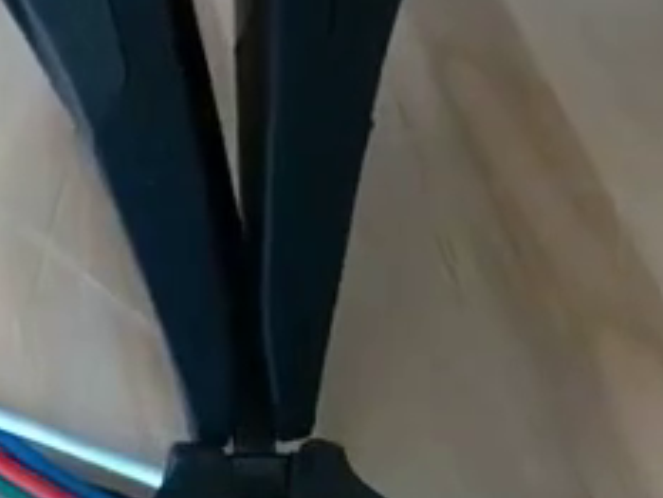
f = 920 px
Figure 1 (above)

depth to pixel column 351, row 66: 3.8 in.
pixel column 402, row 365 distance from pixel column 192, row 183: 1.8 in.
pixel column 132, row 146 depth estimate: 3.7 in.
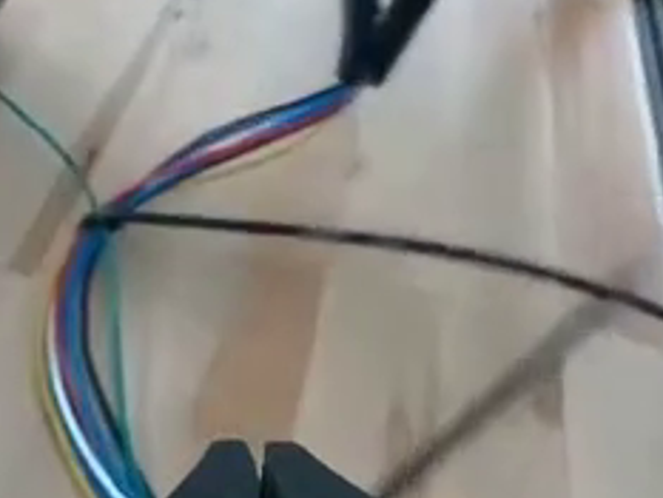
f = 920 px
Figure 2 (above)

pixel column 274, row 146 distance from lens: 14.7 in.
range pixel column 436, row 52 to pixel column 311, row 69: 3.0 in.
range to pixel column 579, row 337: 14.1 in.
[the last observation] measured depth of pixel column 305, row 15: 18.0 in.
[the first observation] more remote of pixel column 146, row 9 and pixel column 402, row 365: Pixel column 402, row 365.
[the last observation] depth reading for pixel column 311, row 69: 16.7 in.
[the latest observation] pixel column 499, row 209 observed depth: 15.7 in.
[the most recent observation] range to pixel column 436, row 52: 18.6 in.
